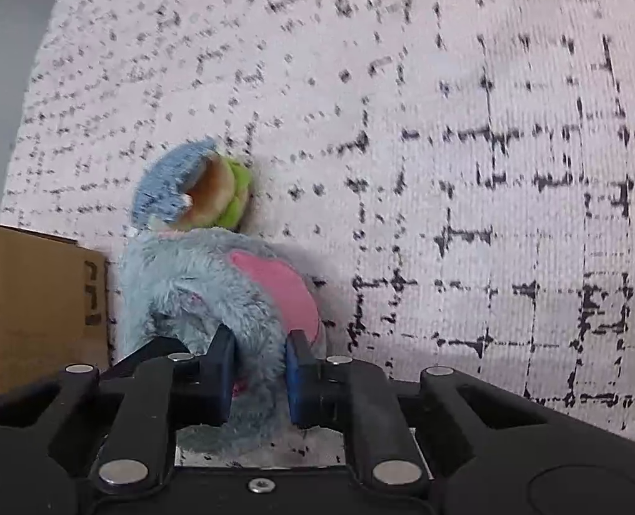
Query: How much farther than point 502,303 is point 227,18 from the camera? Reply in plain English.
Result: Roughly 11.4 cm farther from the camera.
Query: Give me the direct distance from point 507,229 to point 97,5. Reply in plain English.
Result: ~46.7 cm
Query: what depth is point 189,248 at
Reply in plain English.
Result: 16.1 cm or so.
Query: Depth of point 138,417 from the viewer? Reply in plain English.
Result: Roughly 7.0 cm from the viewpoint.
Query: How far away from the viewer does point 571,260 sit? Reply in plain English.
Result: I'd estimate 16.3 cm.
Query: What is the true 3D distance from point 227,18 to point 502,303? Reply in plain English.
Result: ~25.4 cm
